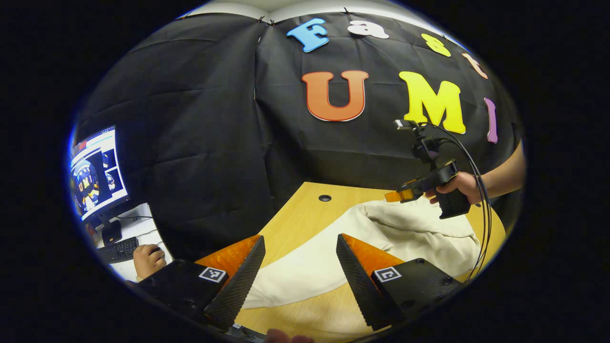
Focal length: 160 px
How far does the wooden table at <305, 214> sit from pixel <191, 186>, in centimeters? 51.6
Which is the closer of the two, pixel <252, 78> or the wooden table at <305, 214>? wooden table at <305, 214>
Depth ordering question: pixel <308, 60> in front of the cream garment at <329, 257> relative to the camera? Nope.
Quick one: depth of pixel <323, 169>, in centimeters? 73.2
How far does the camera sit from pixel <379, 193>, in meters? 0.604
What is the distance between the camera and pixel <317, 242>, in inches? 13.5
